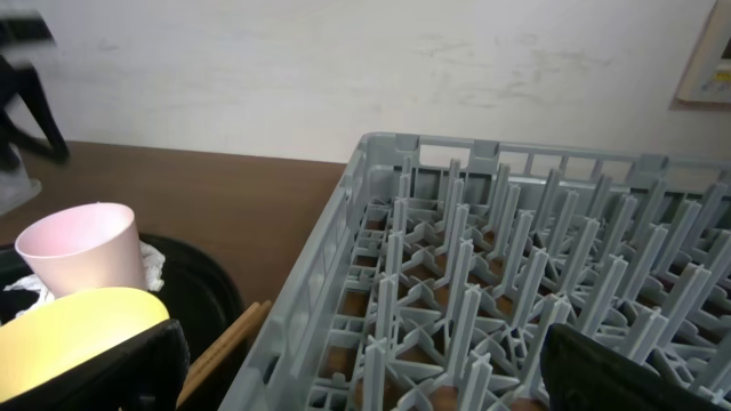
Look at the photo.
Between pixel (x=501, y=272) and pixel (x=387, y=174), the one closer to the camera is pixel (x=501, y=272).
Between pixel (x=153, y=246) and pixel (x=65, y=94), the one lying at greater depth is pixel (x=65, y=94).
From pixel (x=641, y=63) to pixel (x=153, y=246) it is 68 centimetres.
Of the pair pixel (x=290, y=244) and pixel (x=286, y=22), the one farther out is pixel (x=286, y=22).
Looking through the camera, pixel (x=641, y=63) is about 52 centimetres away.
